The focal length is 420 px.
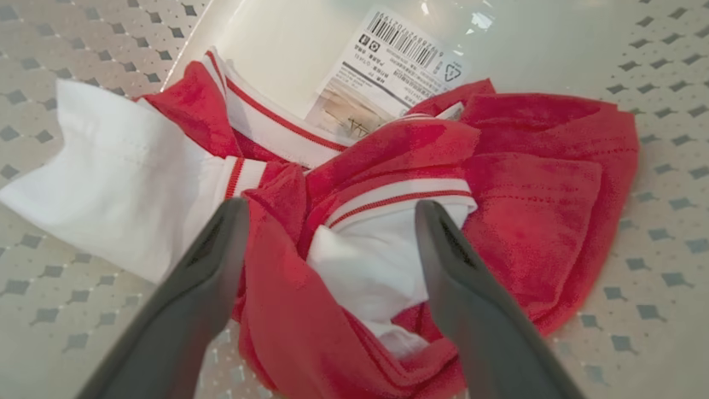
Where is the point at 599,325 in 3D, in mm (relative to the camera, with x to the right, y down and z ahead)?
(90, 47, 161)

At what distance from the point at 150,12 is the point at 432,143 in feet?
0.406

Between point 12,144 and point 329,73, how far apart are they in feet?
0.491

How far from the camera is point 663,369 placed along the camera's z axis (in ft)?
0.440

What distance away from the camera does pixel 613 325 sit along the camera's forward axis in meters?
0.157

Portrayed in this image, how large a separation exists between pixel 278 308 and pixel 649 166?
0.162 m

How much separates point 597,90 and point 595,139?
2.46 inches

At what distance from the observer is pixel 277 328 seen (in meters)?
0.142

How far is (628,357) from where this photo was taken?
5.71 inches

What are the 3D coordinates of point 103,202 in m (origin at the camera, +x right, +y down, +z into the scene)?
(-0.090, 0.001, 0.144)

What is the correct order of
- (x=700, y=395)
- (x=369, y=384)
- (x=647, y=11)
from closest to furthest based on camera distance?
1. (x=700, y=395)
2. (x=369, y=384)
3. (x=647, y=11)

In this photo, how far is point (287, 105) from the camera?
0.223 meters

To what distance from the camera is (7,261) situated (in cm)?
12.3

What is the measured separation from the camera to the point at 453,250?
3.73 inches

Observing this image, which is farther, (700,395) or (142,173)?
(142,173)

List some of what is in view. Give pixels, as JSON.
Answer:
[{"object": "clothing", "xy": [542, 176]}]

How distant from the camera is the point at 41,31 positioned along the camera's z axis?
12.0 centimetres
